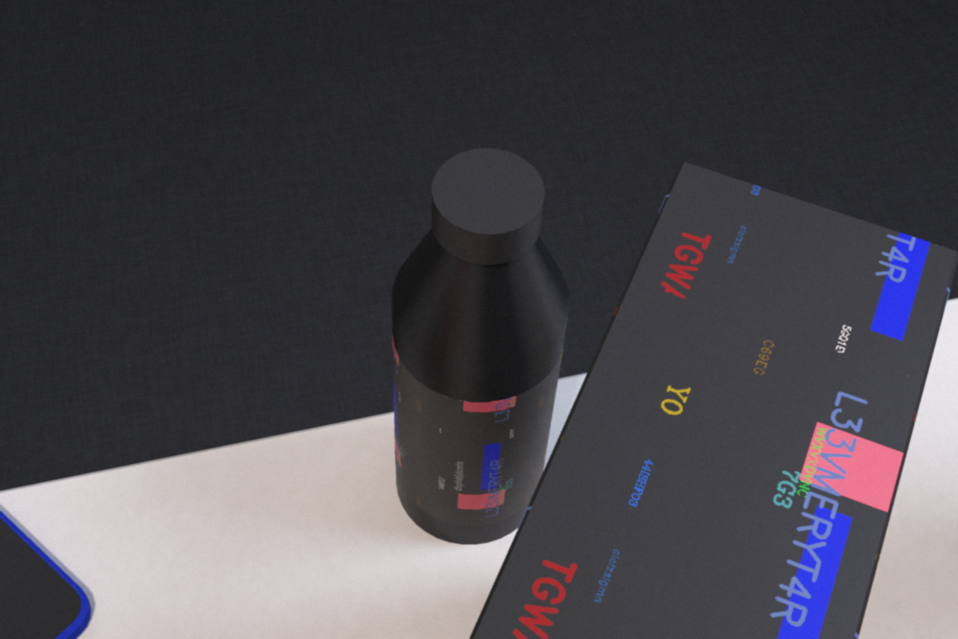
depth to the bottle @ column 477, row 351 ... 37.6 cm
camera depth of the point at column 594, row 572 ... 23.6 cm
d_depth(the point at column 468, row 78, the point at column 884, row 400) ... 125.5 cm
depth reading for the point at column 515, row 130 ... 147.1 cm
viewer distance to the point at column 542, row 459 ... 45.3 cm
